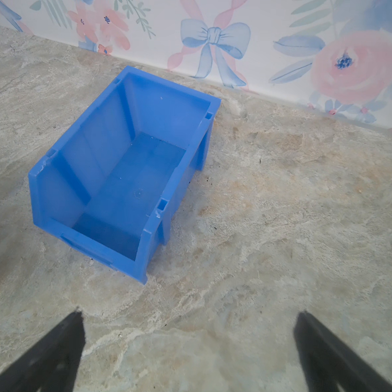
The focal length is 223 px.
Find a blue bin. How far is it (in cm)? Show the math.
Position in the image: (67, 191)
Opposite edges: (77, 249), (162, 78)
Size in the image = sqrt((162 - 77)**2 + (249 - 78)**2) = 191 px
True size ~ 24.6 cm
Depth = focal length * true size / size in the image = 223 * 24.6 / 191 = 28.7 cm
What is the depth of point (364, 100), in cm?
46.0
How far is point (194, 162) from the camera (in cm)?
34.4
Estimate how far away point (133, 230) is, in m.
0.334
